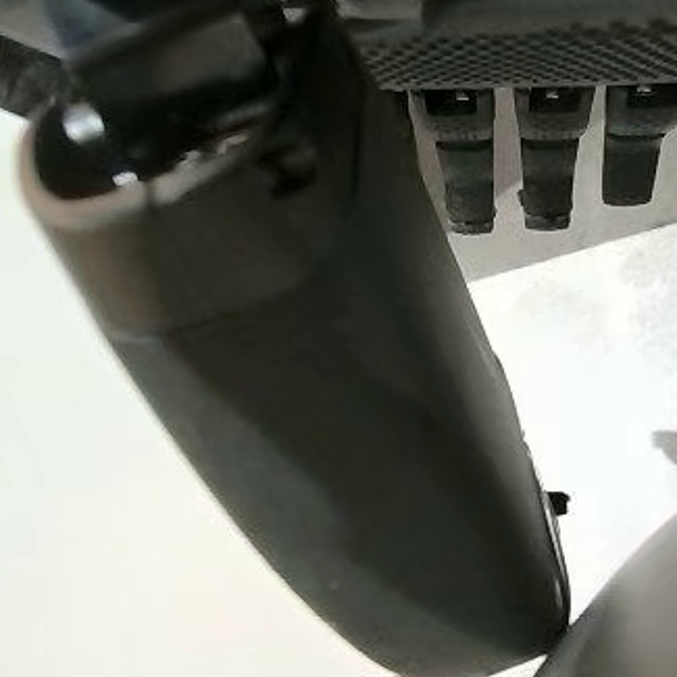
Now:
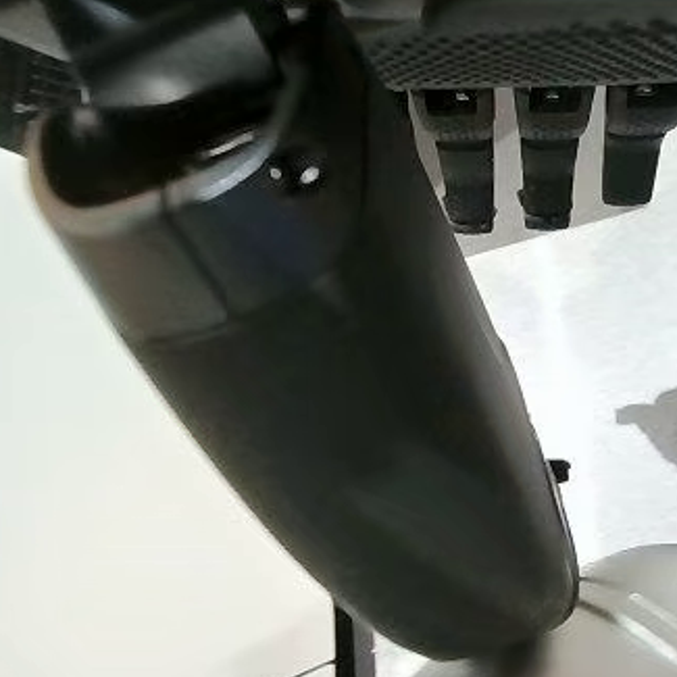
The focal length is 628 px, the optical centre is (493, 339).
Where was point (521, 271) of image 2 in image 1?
[583, 279]
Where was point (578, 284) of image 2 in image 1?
[646, 291]
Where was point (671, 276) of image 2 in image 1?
out of view
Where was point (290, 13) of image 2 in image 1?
on the gripper
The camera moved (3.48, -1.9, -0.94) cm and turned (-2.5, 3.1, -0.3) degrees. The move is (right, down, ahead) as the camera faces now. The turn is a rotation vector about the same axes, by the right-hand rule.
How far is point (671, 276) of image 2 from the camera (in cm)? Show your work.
Match in image 1: out of view, so can't triangulate
Depth by eye ≈ 64.4 cm
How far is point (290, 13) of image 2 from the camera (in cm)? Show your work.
Match in image 1: it moves with the camera, so can't triangulate
Depth by eye ≈ 5.2 cm
